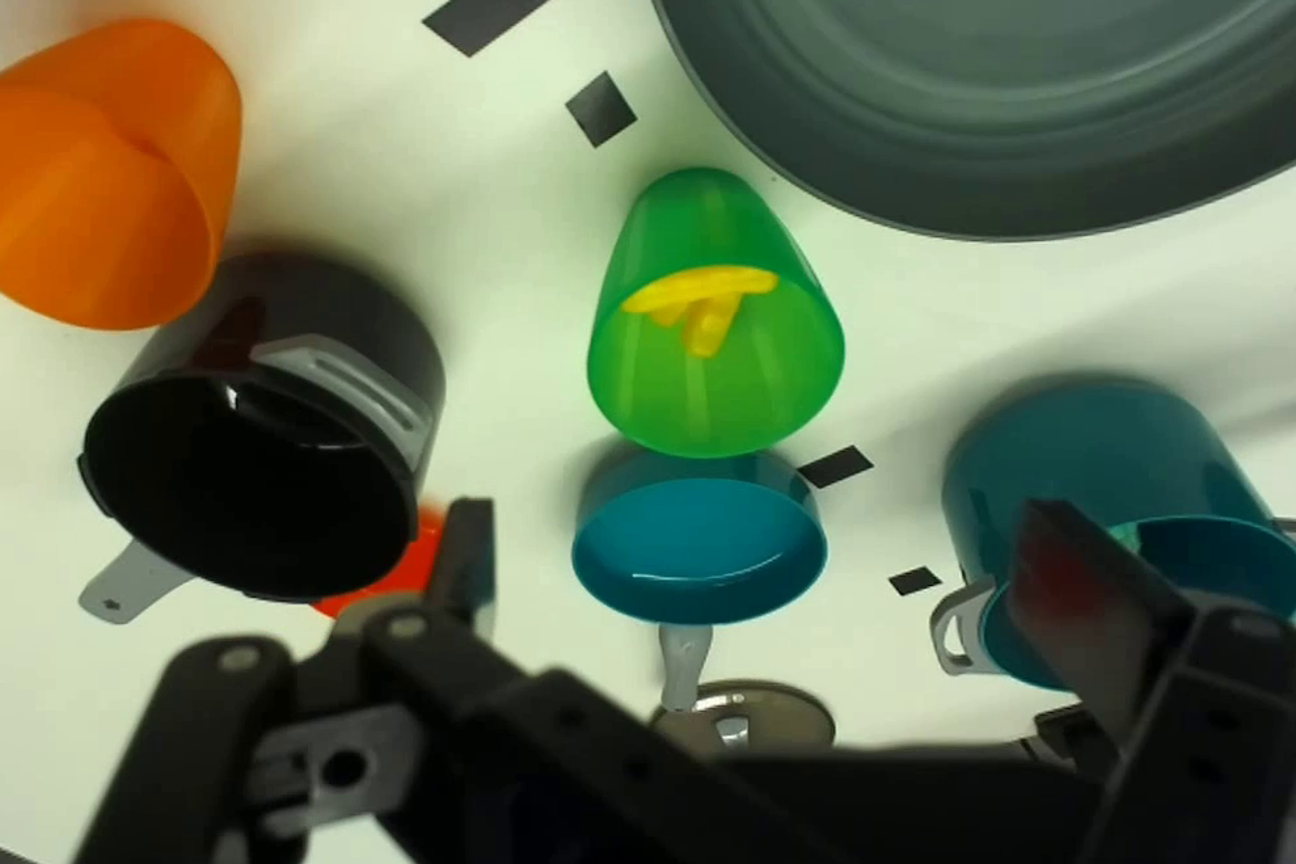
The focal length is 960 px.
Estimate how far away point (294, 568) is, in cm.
37.9
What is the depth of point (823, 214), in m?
0.348
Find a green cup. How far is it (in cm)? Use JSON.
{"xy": [708, 408], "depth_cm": 33.4}
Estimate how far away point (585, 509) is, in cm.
43.4
